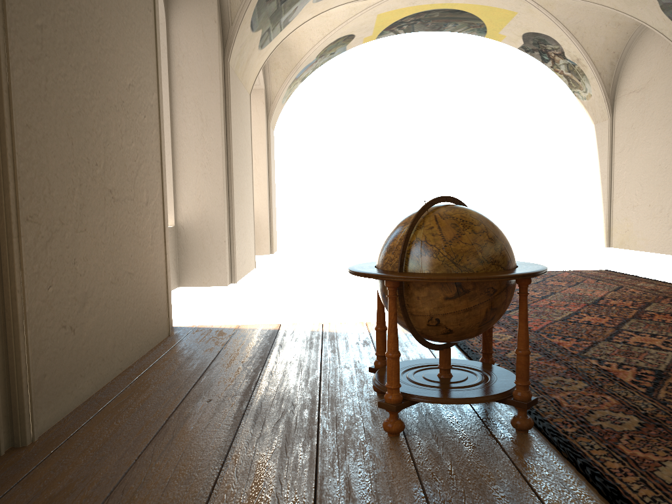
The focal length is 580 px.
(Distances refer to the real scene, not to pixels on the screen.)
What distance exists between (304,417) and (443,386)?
93 cm

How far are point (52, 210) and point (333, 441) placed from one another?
2356 millimetres

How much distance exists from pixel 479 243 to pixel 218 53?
848cm

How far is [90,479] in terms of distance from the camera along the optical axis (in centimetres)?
300

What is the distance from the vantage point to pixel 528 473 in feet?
9.76

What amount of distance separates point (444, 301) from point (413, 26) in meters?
18.1

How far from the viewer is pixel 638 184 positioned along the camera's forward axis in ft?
57.2

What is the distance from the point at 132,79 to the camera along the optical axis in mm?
5488

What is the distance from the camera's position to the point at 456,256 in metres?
3.41

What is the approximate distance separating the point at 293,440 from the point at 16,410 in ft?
5.38

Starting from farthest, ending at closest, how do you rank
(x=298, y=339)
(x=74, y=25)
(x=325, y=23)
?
(x=325, y=23) > (x=298, y=339) > (x=74, y=25)

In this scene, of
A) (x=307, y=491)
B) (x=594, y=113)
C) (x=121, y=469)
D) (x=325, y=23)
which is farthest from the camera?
(x=594, y=113)

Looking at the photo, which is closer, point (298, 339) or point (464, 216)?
point (464, 216)

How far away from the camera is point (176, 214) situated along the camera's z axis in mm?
10740

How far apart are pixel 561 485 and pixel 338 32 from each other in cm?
1680

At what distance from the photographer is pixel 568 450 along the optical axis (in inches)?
126

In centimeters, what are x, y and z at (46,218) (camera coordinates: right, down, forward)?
(-187, -29, 376)

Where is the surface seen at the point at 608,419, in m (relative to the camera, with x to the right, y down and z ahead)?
(1.70, 0.97, 3.63)

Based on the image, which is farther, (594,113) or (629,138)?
(594,113)

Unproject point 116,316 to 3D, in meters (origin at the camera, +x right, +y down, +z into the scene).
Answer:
(-1.87, 0.45, 4.95)

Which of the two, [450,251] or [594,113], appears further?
[594,113]

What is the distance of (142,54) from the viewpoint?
578 centimetres

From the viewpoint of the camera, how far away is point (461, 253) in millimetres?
3409
